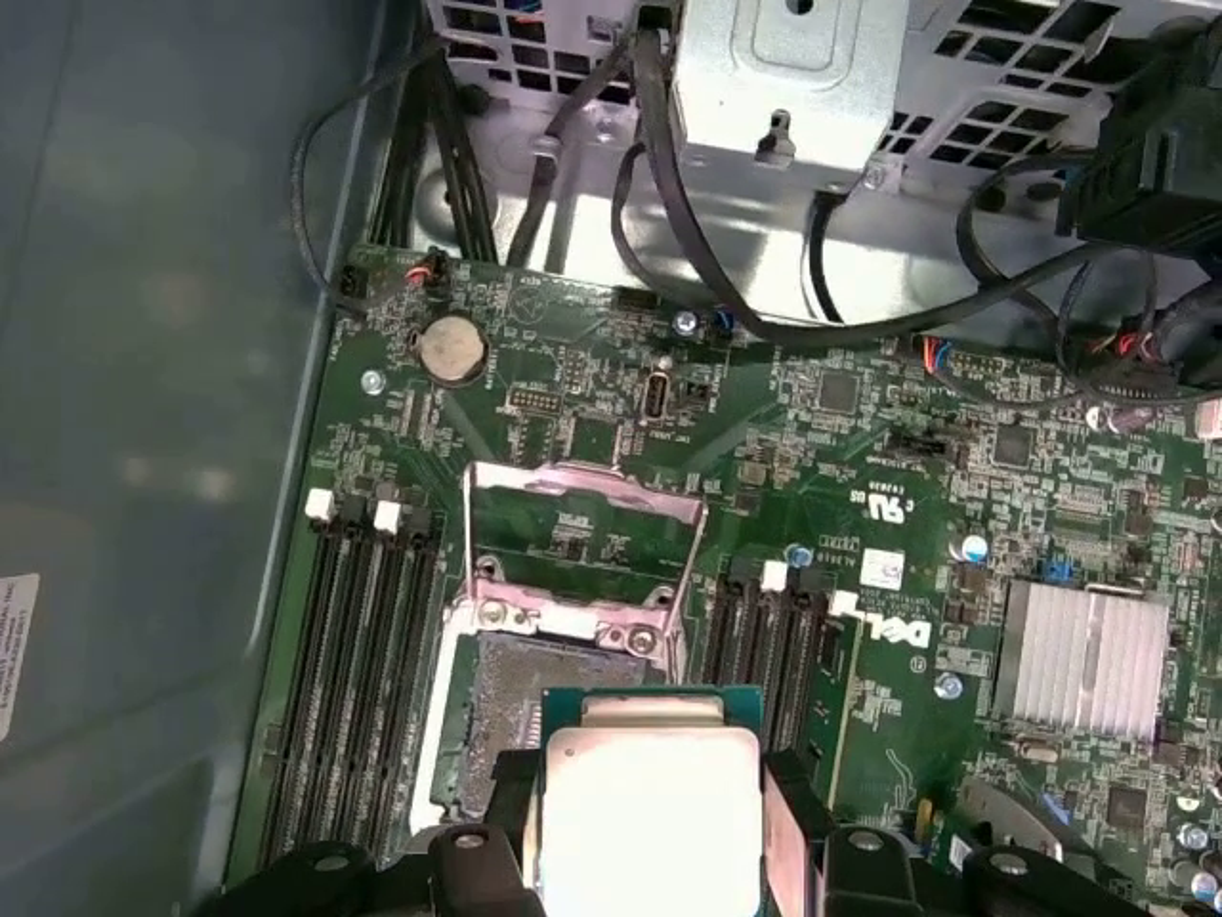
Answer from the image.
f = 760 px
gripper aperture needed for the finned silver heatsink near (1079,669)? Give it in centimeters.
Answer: 4.7 cm
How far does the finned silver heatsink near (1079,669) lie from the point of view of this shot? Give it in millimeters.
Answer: 227 mm
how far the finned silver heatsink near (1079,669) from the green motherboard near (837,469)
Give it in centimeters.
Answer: 9.3 cm
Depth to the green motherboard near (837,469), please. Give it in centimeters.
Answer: 24.0 cm
